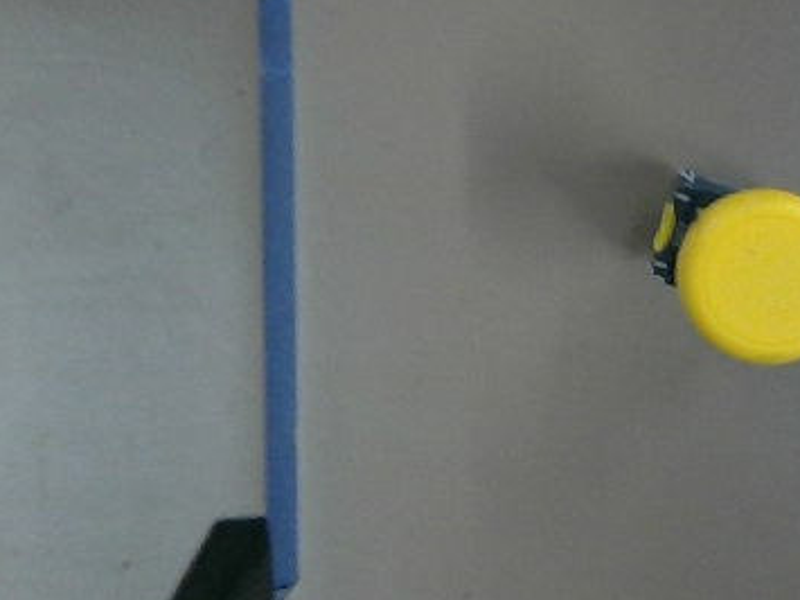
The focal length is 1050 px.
- If the hand keeps moving straight where it points, how far until the fingertips are level with the yellow cap at (767, 262) in centimetres? Digits only.
= 7.0
- Should the hand be moved left or right to match up with the yellow cap at (767, 262)?
= right
